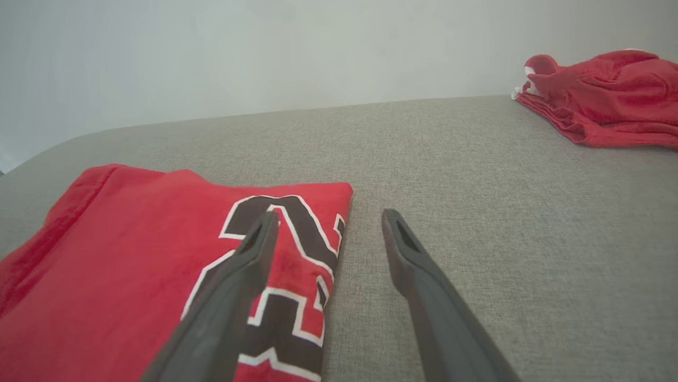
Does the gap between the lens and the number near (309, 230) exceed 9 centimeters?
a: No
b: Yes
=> b
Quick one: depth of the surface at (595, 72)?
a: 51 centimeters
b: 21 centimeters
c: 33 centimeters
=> b
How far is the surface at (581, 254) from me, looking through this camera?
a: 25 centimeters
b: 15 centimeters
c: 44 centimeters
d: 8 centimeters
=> b
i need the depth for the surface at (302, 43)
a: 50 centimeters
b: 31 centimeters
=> a
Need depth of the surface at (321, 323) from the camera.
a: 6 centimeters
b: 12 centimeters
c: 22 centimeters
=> b
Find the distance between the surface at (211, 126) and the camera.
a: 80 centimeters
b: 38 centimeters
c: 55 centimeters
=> b
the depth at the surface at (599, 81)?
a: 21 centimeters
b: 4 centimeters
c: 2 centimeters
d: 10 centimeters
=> a
